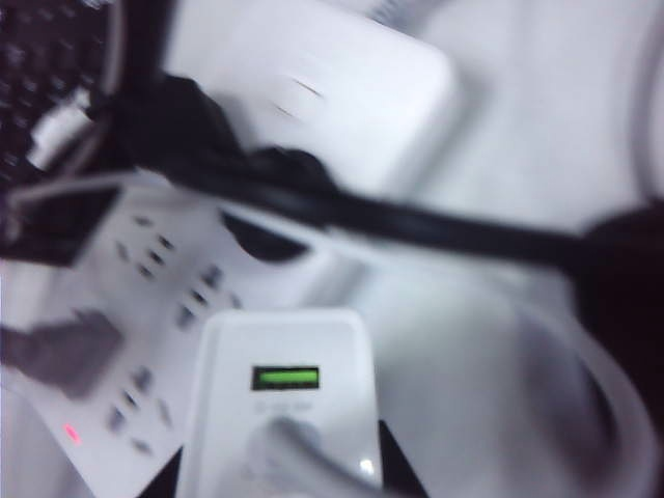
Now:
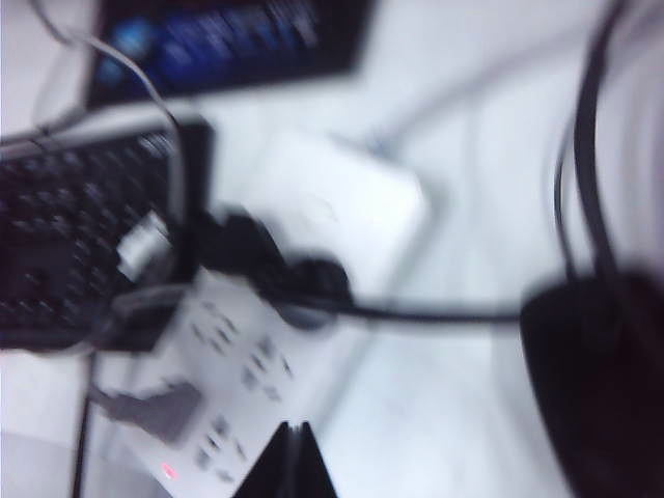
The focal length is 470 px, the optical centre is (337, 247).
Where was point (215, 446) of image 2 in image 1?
[133, 405]
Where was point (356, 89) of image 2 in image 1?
out of view
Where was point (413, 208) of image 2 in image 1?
[438, 95]
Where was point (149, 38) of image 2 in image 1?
out of view
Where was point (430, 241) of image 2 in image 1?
[452, 153]
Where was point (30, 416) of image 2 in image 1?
out of view
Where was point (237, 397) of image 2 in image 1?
[166, 342]
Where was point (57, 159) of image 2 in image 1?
out of view
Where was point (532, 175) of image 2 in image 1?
[612, 67]
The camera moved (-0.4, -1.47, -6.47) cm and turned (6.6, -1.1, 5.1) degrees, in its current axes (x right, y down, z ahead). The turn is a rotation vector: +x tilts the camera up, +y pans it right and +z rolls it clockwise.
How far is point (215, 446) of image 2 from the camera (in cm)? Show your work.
Match in image 1: (133, 405)
Lens distortion: small
Corrected for the turn = (133, 405) rotated by (-6.6, 1.1, -5.1) degrees = (152, 485)
Parallax in x = 152 − 215 = -63 px
Pixels from centre = 152 − 337 = -185 px
Depth = (focal length × move right − pixels from centre × move ahead) ÷ parallax = (470 × (-0.4) − (-185) × (-6.47)) ÷ (-63) = (-188 − 1196.95) ÷ (-63) = -1384.95 ÷ (-63) = 22.0 cm
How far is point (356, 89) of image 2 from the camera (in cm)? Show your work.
Match in image 1: out of view, so can't triangulate
Estimated depth ≈ 27.6 cm
